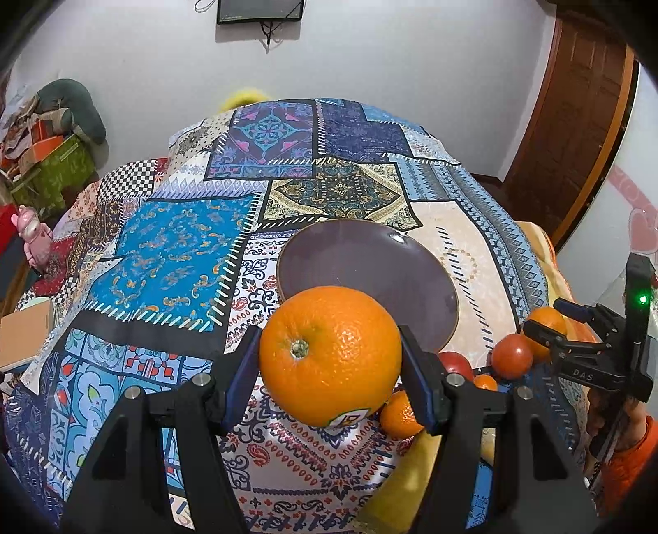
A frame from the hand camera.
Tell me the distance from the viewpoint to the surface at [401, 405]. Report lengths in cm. 15.0 centimeters
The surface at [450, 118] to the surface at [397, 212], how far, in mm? 1534 millimeters
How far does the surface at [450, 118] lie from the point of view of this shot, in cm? 138.2 centimeters
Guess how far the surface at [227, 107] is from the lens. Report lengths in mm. 1055 millimeters
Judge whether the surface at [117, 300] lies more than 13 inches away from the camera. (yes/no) No
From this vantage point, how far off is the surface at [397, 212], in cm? 39.2 centimeters
